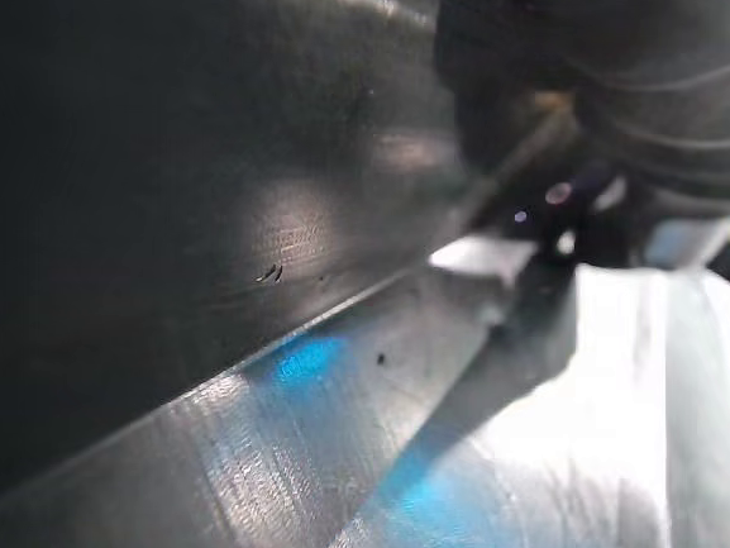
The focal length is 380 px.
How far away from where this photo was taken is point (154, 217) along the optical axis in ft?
0.147

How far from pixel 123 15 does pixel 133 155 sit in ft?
0.039

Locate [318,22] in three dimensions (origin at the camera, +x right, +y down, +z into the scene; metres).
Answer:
(-0.005, -0.029, 0.046)

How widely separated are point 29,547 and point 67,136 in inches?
1.74

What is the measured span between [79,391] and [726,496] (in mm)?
128

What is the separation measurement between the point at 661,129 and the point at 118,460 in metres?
0.093

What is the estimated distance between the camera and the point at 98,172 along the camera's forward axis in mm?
39

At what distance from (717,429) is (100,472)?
139 mm

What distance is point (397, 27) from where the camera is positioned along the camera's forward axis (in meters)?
0.053

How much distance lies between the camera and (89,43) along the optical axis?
34mm

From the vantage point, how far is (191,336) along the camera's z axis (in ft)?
0.186

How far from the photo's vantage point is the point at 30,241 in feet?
0.124

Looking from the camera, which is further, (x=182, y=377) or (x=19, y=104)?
(x=182, y=377)

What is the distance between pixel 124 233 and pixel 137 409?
1.06 inches

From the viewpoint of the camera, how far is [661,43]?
4.7 cm

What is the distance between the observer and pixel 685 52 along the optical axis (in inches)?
1.87

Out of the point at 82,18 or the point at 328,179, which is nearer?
the point at 82,18

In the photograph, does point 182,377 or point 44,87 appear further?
point 182,377

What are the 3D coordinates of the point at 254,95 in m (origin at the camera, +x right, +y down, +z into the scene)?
(-0.013, -0.021, 0.046)

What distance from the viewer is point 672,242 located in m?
0.084

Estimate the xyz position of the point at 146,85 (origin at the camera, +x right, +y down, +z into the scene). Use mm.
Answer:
(-21, -18, 38)
